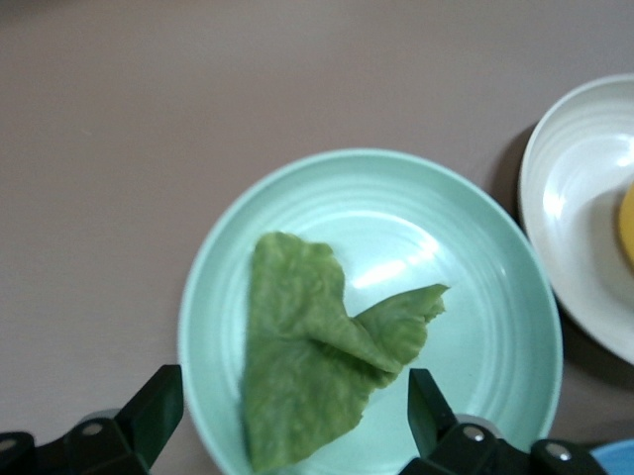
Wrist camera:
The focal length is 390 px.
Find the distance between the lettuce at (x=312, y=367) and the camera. 19.8 centimetres
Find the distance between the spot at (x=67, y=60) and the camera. 25.0 centimetres
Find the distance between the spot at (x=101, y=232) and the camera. 22.2 centimetres
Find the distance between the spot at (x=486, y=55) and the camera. 28.3 centimetres
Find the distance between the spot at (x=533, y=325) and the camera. 21.1 centimetres
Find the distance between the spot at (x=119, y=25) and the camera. 26.1 centimetres
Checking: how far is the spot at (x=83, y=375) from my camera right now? 20.1 centimetres
